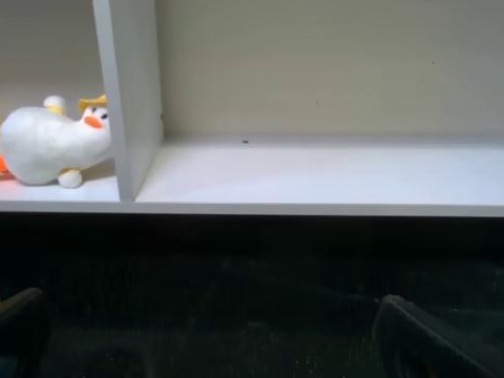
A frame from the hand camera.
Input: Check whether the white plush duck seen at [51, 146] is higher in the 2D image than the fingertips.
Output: yes
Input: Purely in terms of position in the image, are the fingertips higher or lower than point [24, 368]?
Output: higher
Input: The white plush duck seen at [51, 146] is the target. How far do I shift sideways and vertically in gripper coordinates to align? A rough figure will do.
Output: 0.16 m to the left / 0.04 m down
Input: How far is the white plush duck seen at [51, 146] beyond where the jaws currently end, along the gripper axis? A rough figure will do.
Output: 0.23 m
